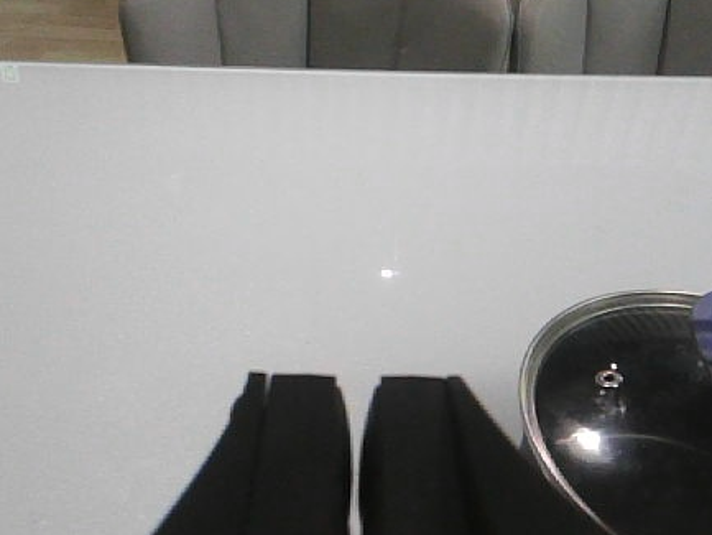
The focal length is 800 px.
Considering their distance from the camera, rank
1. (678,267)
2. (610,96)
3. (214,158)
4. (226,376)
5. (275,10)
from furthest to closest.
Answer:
(275,10) > (610,96) > (214,158) > (678,267) > (226,376)

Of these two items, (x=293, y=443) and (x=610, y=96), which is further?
(x=610, y=96)

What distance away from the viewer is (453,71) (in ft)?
3.427

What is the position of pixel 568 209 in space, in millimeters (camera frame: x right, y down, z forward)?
(166, -45, 632)

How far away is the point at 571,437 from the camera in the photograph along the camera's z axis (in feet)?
1.055

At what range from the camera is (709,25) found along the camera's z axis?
43.94 inches

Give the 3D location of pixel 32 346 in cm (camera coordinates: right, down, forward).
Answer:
(-18.9, 4.6, 47.4)

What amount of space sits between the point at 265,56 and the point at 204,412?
2.422ft

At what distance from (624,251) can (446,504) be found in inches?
20.96

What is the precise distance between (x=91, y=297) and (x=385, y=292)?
18.8 cm

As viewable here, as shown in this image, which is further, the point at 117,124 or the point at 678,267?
the point at 117,124

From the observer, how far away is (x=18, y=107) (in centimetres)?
71.6

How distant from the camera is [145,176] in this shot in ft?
2.088

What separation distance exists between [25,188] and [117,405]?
25.0 cm

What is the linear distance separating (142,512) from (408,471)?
321mm

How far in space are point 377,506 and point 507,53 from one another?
0.998m

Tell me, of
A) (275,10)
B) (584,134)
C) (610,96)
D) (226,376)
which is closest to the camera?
(226,376)

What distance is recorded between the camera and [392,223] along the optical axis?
0.604m

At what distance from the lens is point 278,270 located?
1.794ft

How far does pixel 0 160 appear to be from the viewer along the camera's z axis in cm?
64.3

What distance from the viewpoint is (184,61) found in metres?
1.000

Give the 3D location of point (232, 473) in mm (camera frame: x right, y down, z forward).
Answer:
(-14, 23, 93)
